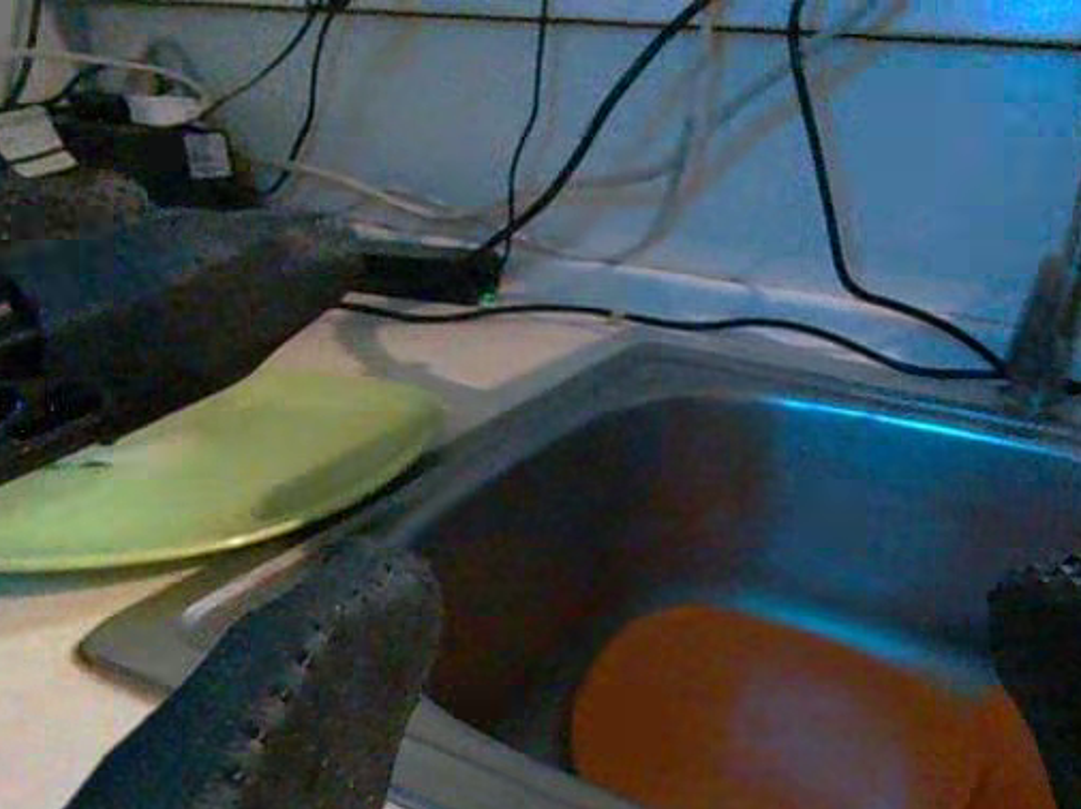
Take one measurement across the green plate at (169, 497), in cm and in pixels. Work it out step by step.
Real size ≈ 19.7 cm
Opposite edges: (2, 572), (415, 390)
Size in the image = sqrt((415 - 2)^2 + (572 - 390)^2) = 451 px
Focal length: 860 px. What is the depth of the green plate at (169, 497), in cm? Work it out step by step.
Depth = focal length * real size / size in the image = 860 * 19.7 / 451 = 37.6 cm
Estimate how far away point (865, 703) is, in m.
0.482
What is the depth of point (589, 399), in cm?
49.8
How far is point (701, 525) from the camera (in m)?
0.550
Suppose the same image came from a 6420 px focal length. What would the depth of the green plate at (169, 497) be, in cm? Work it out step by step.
Depth = focal length * real size / size in the image = 6420 * 19.7 / 451 = 280.4 cm
